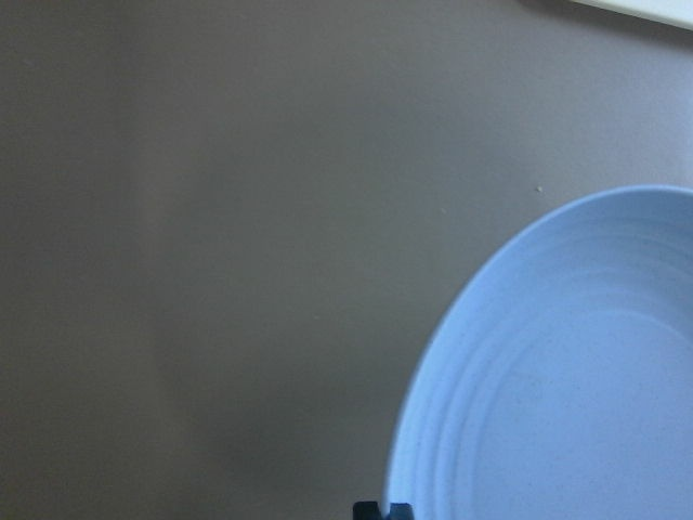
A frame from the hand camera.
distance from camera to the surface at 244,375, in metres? 0.263 metres
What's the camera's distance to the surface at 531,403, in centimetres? 20.7 centimetres
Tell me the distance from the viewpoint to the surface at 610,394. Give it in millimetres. 214 millimetres
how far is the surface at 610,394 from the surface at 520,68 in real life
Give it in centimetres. 20.4 centimetres
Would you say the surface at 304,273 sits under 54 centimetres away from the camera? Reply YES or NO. YES
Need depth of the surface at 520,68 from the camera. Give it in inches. 12.4 inches
